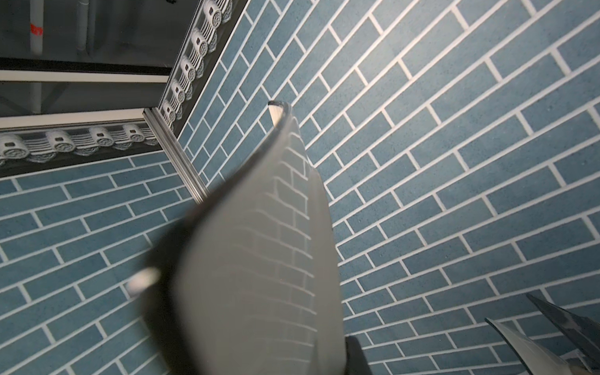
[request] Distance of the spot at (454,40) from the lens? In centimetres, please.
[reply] The distance between the lens and the spot at (454,40) is 38.0 cm.
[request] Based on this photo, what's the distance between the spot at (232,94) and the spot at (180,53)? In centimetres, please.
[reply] The vector from the spot at (232,94) to the spot at (180,53) has a length of 19.8 cm.
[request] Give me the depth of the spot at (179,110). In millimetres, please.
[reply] The depth of the spot at (179,110) is 816 mm.
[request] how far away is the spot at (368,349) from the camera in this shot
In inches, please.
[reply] The distance between the lens and the spot at (368,349) is 25.0 in.
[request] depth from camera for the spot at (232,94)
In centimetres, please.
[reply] Looking through the camera, the spot at (232,94) is about 67.1 cm away.
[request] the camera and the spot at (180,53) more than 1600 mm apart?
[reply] No
